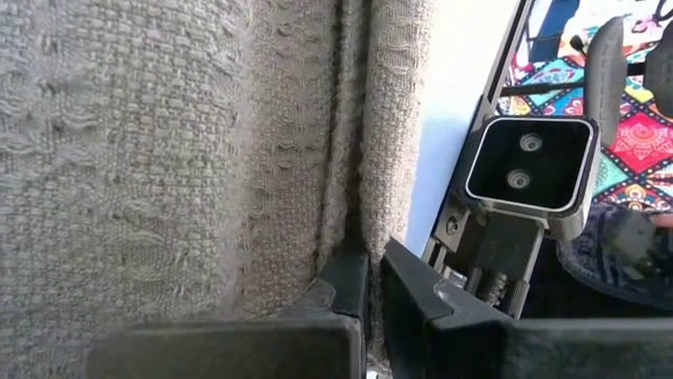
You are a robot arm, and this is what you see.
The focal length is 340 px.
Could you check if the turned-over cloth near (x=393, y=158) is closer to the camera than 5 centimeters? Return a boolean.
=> false
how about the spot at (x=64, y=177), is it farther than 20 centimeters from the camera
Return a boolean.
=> false
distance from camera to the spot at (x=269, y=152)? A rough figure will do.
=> approximately 10 centimeters
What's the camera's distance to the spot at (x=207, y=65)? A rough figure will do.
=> approximately 8 centimeters
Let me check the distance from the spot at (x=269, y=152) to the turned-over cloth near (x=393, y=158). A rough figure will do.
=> approximately 4 centimeters
